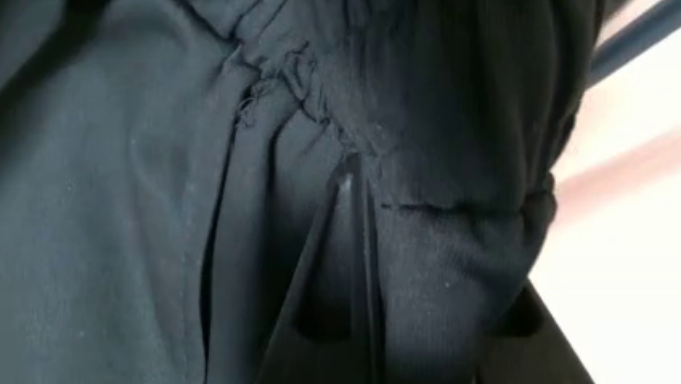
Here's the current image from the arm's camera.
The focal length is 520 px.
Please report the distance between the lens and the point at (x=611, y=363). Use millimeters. ~798 millimeters
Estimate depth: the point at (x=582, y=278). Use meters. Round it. ~0.78 meters
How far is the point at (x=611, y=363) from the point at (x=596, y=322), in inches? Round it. ~3 inches
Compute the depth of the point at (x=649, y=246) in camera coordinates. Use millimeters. ~675 millimeters
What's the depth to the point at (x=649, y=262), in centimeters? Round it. ~68 centimeters
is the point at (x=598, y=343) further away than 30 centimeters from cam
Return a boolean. True
